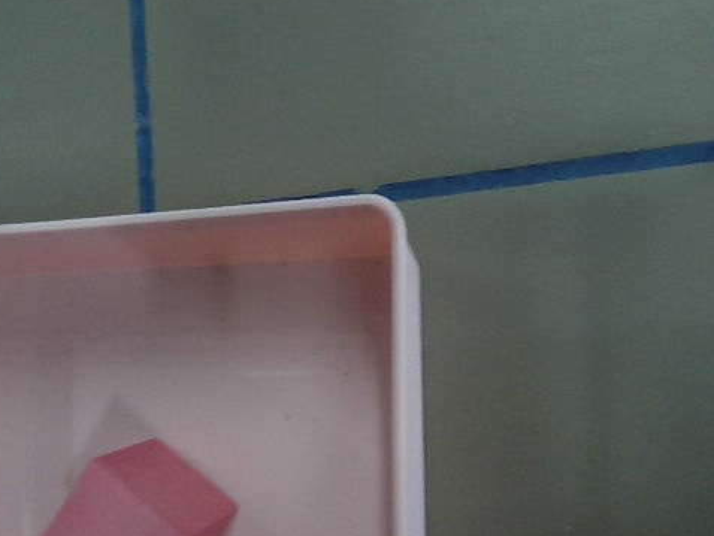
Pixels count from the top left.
> Report the point-to-point distance between the surface at column 115, row 160 and the surface at column 317, row 257. Round it.
Estimated: 14 centimetres.
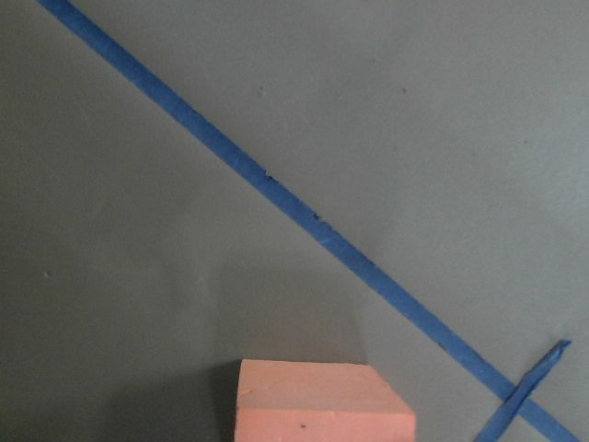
> Report the point-to-point distance between the surface at column 538, row 413 and the surface at column 100, row 140. Round it.
Estimated: 25 centimetres.
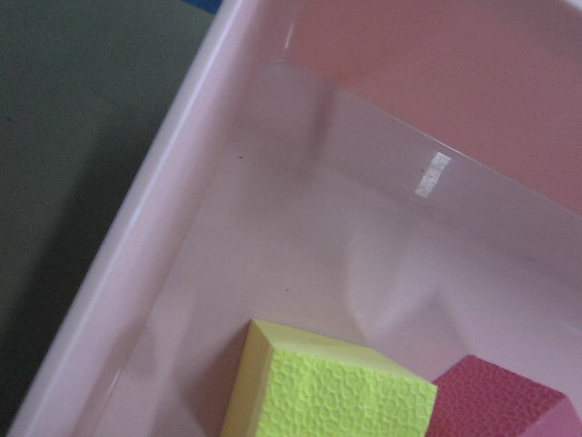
> Report the point-to-point distance between the surface at column 5, row 22 and the surface at column 336, row 127. Round it.
Estimated: 16 centimetres.
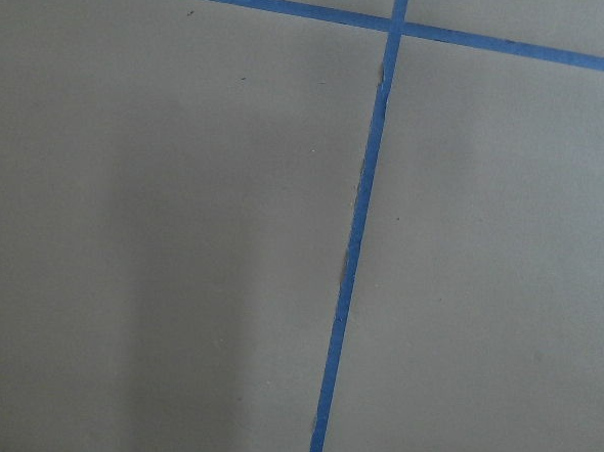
> Report the point-to-point distance between the surface at column 160, row 246 and the surface at column 336, row 442. Round it.
Estimated: 21 centimetres.
